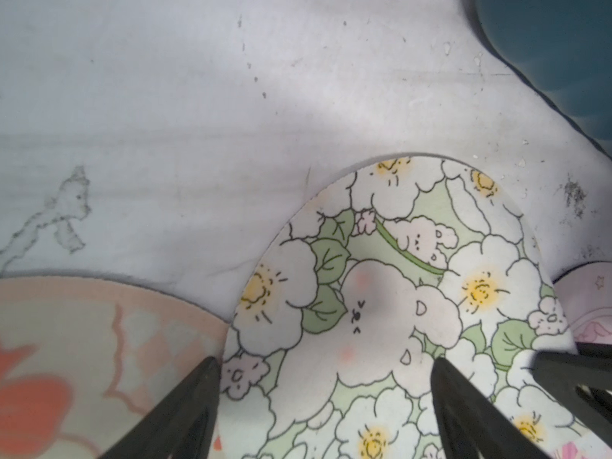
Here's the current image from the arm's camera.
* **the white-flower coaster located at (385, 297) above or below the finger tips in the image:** above
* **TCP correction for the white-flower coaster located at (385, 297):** right by 0.024 metres, then up by 0.011 metres
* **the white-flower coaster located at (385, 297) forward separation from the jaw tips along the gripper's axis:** 0.026 metres
